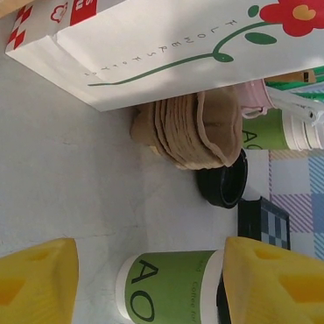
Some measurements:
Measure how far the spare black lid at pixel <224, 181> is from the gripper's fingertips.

Roughly 0.433 m.

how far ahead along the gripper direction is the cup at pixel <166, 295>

0.117 m in the pointing direction.

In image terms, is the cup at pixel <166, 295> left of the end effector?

no

